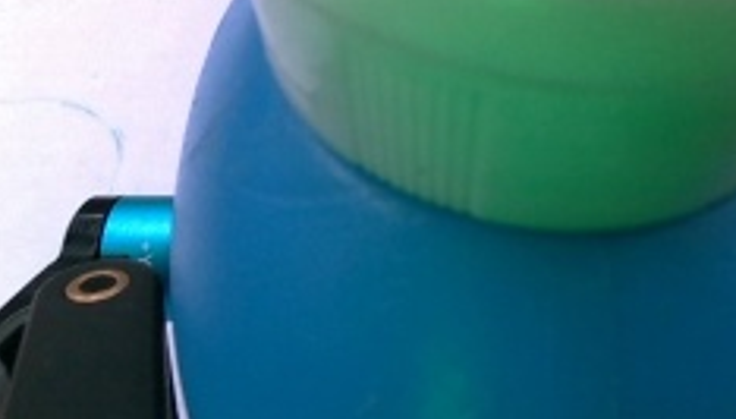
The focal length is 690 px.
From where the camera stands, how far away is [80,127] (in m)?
0.265

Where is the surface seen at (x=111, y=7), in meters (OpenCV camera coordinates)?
(-0.112, -0.089, 0.298)

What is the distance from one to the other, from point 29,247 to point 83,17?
0.365ft

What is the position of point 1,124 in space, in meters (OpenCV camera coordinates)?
(-0.141, -0.033, 0.266)

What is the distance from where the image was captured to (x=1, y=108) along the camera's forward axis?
27.0cm

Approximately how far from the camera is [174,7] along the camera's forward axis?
0.297 meters

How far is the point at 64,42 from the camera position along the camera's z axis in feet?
0.943

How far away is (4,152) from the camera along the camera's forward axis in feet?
0.852

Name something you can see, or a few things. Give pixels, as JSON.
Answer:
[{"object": "white cap", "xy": [548, 11]}]

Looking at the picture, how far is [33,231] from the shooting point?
24.3 cm

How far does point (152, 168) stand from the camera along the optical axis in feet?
0.838

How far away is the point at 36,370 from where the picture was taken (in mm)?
69

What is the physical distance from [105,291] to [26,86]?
22.8 centimetres
